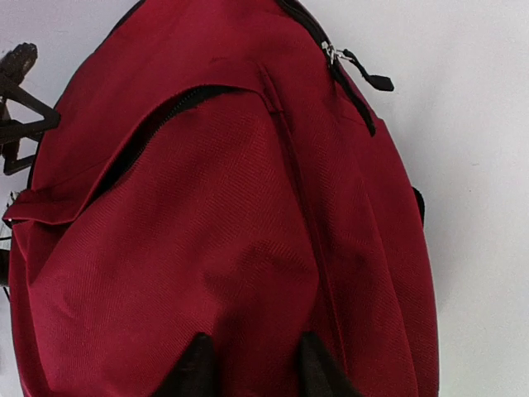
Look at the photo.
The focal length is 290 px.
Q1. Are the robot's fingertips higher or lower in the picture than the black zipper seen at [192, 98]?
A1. In the picture, the robot's fingertips appear lower than the black zipper seen at [192, 98].

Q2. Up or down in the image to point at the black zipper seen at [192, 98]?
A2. Head up to aim at the black zipper seen at [192, 98].

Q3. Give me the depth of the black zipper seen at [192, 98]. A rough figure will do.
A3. Approximately 5 inches.

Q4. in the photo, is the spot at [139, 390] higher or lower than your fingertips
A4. The spot at [139, 390] is lower in the photo.

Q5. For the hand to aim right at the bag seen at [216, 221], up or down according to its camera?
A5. Move up in the image.

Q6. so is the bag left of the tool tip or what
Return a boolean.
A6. True

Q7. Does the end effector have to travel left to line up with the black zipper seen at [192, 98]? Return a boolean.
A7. True

